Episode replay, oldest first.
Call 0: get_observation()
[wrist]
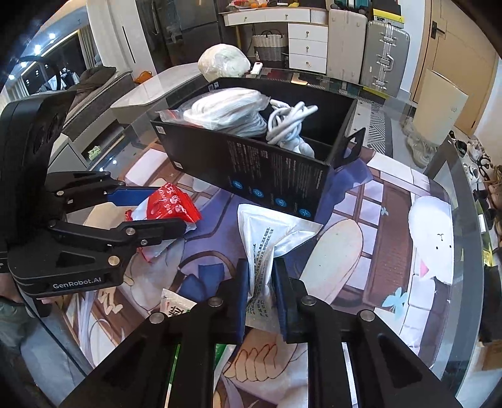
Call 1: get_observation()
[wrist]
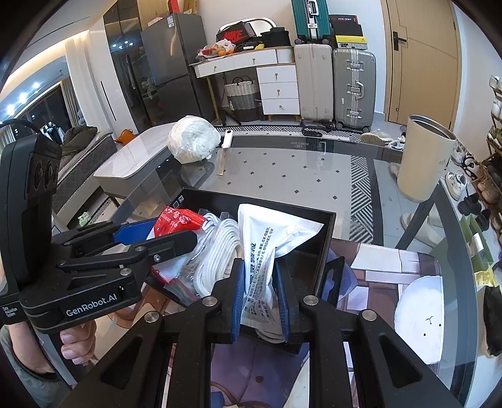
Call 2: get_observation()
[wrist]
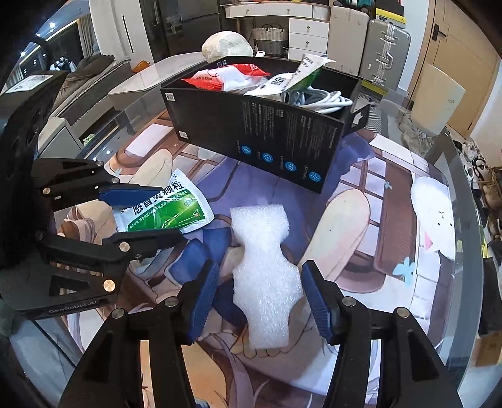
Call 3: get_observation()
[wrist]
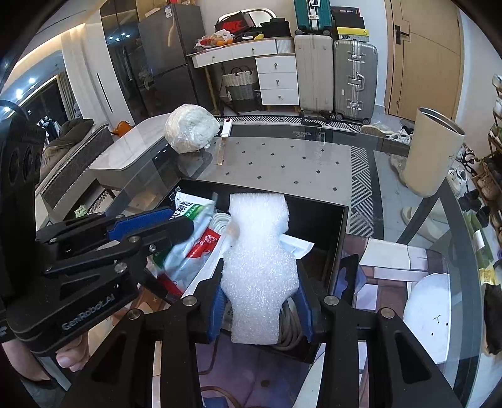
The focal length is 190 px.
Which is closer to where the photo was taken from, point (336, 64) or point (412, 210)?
Point (412, 210).
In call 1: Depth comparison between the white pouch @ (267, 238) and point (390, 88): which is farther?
Point (390, 88).
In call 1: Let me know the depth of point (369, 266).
Around 19.2 cm.
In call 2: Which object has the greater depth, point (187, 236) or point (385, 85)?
Point (385, 85).
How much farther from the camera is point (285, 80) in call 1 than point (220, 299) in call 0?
122.2 cm.
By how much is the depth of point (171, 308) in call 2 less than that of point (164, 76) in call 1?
137.6 cm.
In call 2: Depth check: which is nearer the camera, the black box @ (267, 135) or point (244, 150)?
The black box @ (267, 135).
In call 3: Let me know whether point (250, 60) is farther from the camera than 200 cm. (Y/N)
N.
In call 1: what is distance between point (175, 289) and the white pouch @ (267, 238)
Around 8.6 cm.
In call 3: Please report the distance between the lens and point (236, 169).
Around 32.4 cm.
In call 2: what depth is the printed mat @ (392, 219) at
Around 14.6 cm.
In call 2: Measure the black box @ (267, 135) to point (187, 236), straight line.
Around 10.0 cm.
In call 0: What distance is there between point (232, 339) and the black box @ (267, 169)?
Around 10.6 cm.
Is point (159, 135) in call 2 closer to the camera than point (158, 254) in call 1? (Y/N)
N.
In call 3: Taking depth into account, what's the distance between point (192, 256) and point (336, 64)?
Around 161.1 cm.
